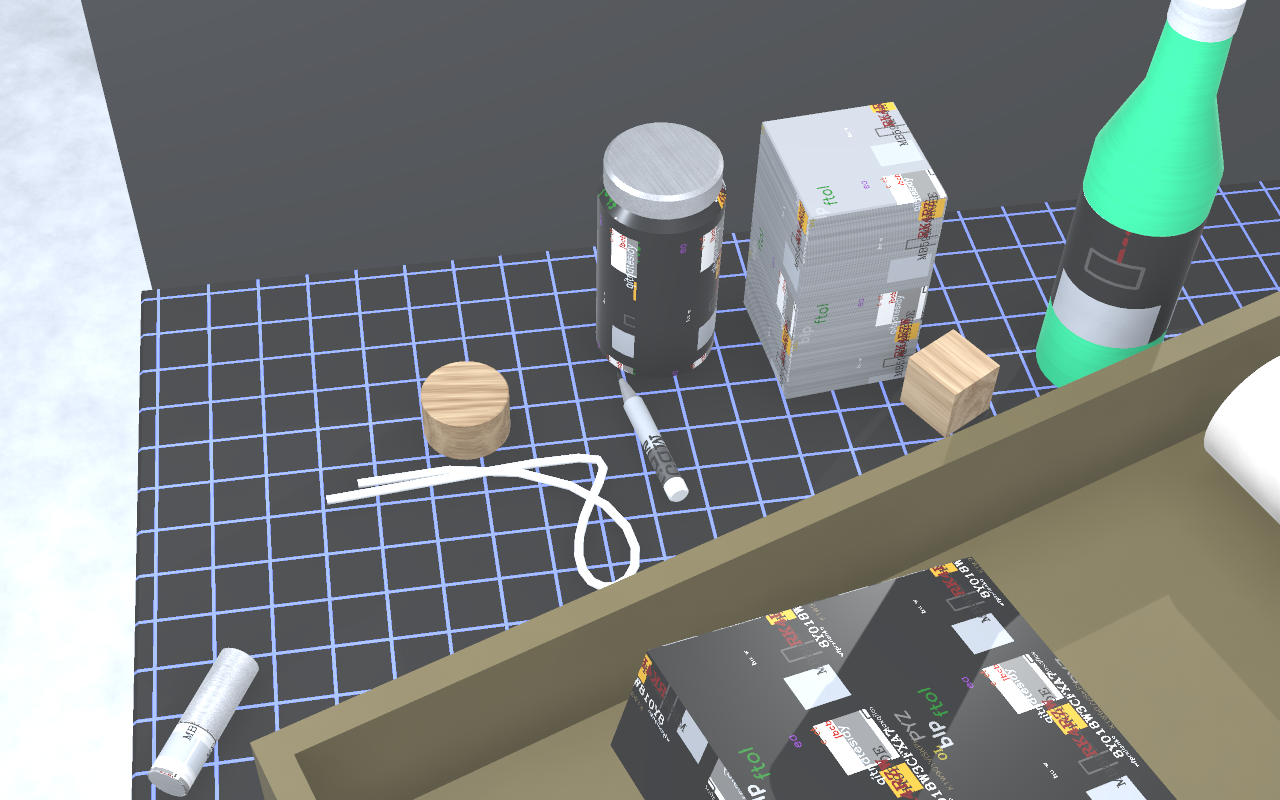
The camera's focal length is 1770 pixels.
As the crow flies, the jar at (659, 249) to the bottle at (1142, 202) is 22.3 centimeters.
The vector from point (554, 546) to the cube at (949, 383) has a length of 21.0 centimeters.
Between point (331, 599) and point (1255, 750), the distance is 41.5 centimeters.
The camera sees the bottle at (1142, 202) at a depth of 80.7 centimeters.
